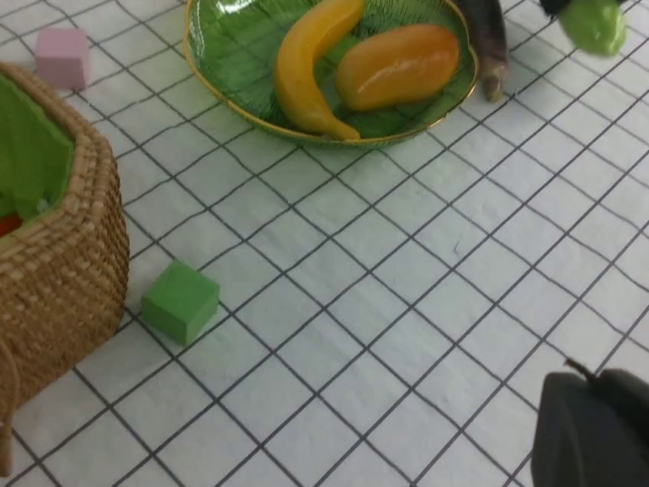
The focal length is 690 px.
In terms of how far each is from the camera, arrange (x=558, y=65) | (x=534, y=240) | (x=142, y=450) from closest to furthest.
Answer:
(x=142, y=450)
(x=534, y=240)
(x=558, y=65)

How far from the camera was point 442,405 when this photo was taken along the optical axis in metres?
0.460

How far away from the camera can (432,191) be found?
579 millimetres

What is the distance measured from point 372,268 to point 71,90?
303 millimetres

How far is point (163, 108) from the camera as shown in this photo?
1.965 feet

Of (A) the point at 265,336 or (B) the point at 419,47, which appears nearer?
(A) the point at 265,336

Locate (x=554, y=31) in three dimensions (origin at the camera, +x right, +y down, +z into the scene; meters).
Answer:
(0.243, -0.225, 0.743)

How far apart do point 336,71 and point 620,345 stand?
1.033 ft

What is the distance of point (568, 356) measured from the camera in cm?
49.7

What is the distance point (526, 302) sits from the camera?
1.709 feet

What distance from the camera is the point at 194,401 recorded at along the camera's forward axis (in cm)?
44.2

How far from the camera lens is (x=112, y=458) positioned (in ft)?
1.357

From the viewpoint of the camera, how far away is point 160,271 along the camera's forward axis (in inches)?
19.61

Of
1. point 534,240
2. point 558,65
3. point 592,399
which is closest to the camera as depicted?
point 592,399

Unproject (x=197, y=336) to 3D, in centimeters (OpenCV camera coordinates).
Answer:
(-8.6, 6.3, 46.8)

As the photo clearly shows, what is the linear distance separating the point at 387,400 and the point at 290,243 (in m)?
0.143

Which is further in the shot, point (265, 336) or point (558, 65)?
point (558, 65)

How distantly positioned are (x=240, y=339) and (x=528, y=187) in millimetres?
285

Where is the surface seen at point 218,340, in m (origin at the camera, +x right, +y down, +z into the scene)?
(-0.072, 0.066, 0.470)

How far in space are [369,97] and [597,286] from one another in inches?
9.33

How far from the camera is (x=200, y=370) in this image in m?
0.455

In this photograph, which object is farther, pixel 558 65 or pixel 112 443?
pixel 558 65

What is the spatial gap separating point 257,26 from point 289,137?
16.8 cm
